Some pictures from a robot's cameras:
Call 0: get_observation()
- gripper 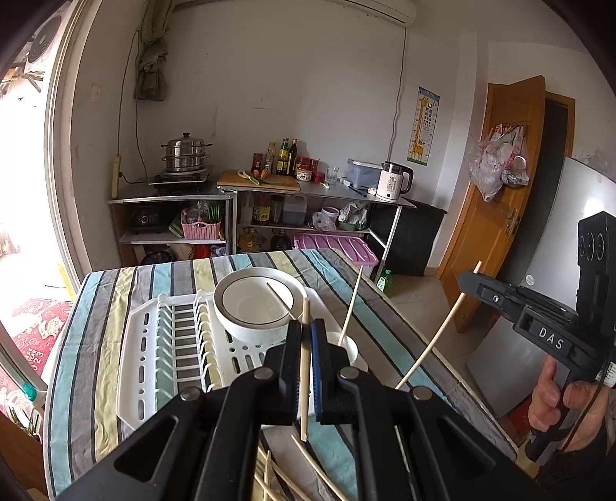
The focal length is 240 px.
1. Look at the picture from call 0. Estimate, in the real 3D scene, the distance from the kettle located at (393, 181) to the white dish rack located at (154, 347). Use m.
1.401 m.
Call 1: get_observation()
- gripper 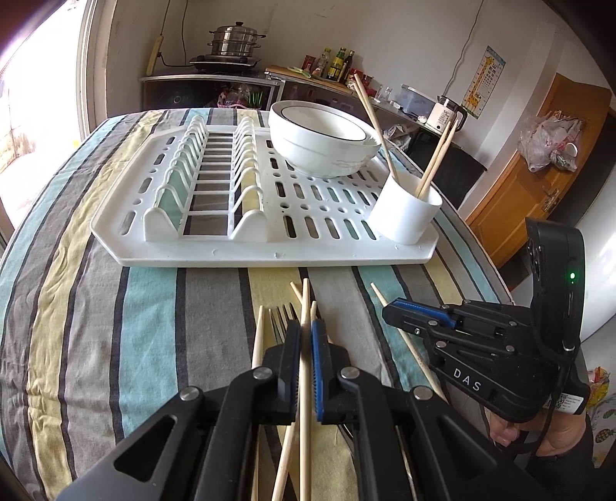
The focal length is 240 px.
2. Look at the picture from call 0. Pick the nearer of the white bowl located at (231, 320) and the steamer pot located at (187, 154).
The white bowl.
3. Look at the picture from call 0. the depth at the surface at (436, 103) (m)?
1.430 m.
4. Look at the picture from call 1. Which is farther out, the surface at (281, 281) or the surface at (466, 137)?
The surface at (466, 137).
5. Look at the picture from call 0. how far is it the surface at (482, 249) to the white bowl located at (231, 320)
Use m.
1.782 m.
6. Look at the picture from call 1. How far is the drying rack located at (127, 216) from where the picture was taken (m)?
0.176 m.
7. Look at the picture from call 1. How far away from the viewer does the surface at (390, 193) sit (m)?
0.231 m.
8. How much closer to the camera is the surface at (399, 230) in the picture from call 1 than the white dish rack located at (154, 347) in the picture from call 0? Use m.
0.081 m.
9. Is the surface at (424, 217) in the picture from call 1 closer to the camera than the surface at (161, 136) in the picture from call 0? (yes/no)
Yes.
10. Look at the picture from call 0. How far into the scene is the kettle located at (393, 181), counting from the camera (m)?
1.292 m.
